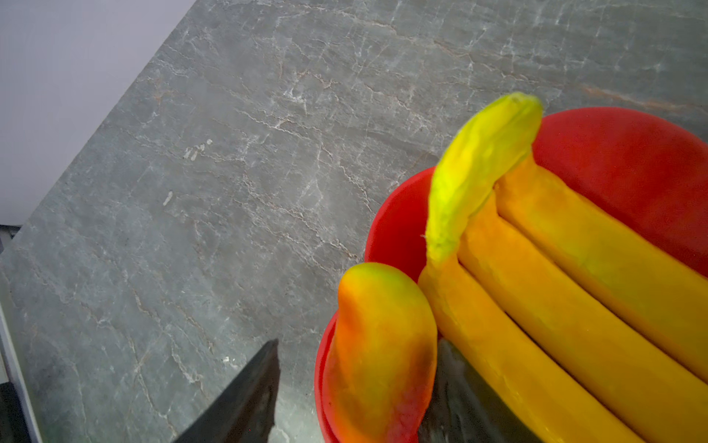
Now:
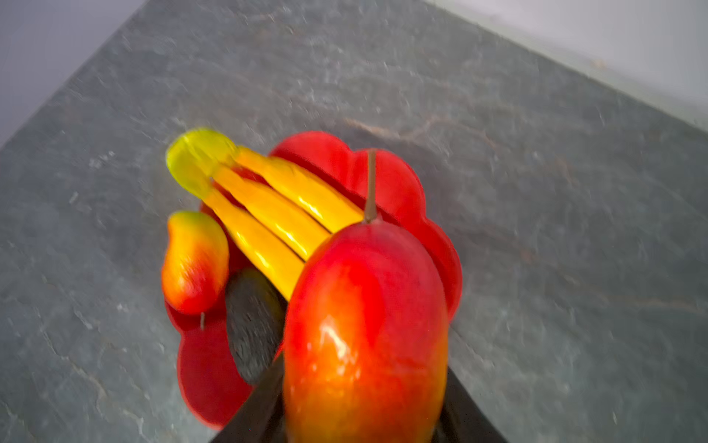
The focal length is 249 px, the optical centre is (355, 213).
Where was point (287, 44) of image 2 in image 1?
out of view
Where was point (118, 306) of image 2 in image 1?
[225, 358]
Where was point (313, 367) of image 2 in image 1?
moved
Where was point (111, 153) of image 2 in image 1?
[208, 141]
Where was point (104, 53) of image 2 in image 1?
[197, 12]
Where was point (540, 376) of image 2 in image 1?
out of view
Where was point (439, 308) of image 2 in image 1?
moved
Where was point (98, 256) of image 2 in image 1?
[198, 280]
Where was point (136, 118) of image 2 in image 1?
[237, 94]
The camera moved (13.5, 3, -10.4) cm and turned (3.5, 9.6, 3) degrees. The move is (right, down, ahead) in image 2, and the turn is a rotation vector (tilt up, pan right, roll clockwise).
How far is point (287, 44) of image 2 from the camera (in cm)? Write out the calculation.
In image 1: out of view, so can't triangulate
Depth ≈ 34.4 cm
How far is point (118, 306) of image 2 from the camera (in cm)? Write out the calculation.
In image 1: (225, 358)
Lens distortion: small, but non-square pixels can throw off triangulation
Depth ≈ 28.0 cm
